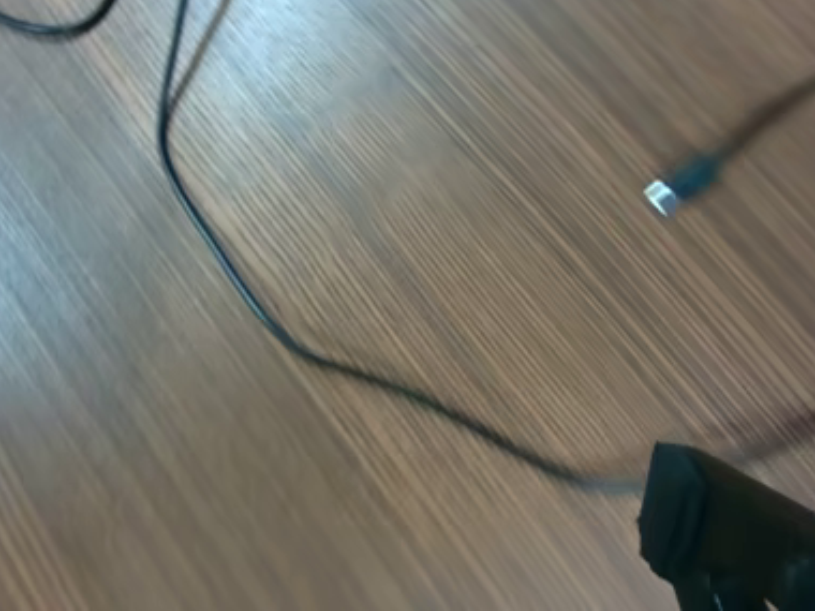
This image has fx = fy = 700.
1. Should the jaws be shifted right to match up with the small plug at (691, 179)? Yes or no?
yes
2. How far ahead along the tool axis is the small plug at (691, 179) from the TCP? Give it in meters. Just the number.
0.160
